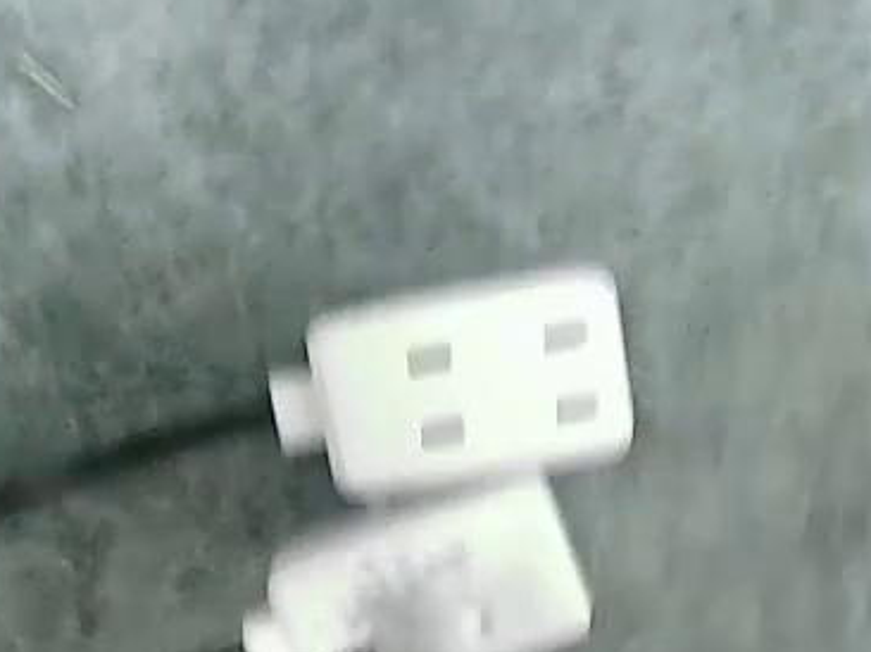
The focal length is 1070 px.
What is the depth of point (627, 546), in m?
0.202
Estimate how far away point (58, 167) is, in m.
0.173
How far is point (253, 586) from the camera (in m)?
0.197
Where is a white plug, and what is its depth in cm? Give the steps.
Position in the image: (491, 379)
Edge pixels: (277, 414), (624, 358)
Size in pixels = √((624 - 277)² + (414 - 358)²) = 351 px
Physical size ≈ 5.8 cm
Depth = focal length · physical size / size in pixels = 1070 · 5.8 / 351 = 17.7 cm
